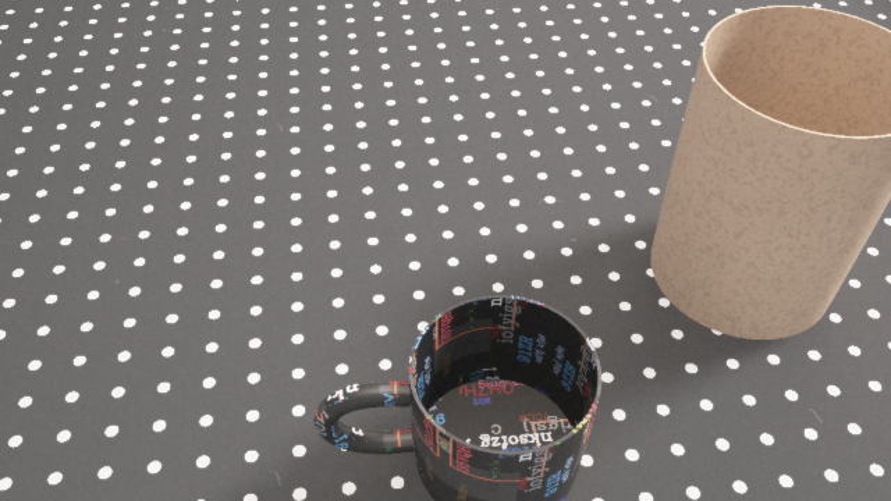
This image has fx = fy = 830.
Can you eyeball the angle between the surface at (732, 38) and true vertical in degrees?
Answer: About 0 deg
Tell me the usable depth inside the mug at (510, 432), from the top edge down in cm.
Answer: About 6 centimetres
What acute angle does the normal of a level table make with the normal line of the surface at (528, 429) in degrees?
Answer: About 0 deg
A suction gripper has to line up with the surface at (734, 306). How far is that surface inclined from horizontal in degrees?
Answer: About 89 deg
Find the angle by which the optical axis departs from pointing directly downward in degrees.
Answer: About 44 deg
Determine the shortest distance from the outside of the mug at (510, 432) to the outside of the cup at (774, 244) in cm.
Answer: About 9 centimetres
